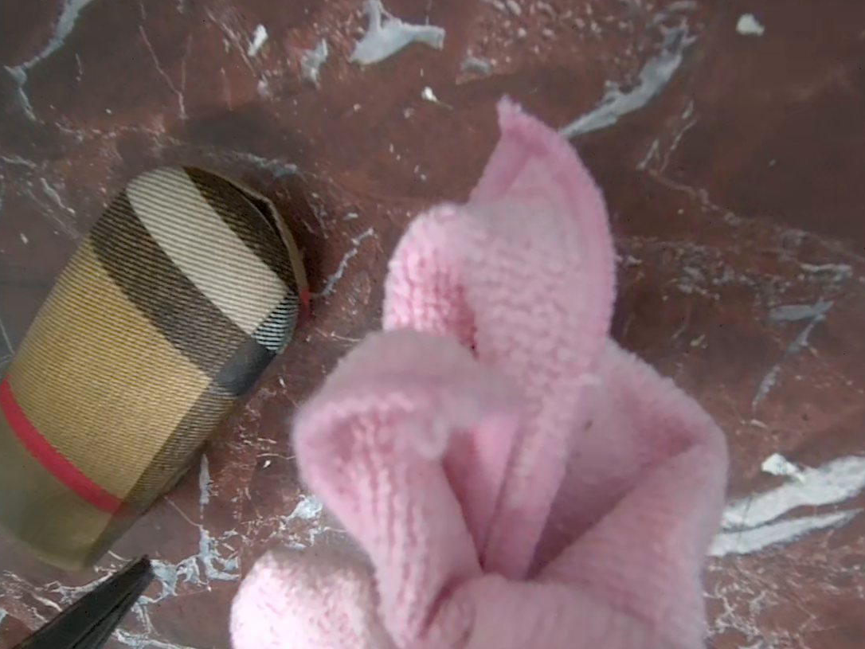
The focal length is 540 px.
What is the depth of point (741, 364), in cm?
14.2
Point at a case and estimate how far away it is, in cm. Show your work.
Position in the image: (135, 360)
Edge pixels: (48, 295), (217, 426)
Size in the image = √((217 − 48)² + (426 − 295)²) = 214 px
True size ≈ 5.8 cm
Distance = focal length × true size / size in the image = 540 × 5.8 / 214 = 14.6 cm
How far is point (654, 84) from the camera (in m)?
0.128
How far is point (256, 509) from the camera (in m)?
0.206
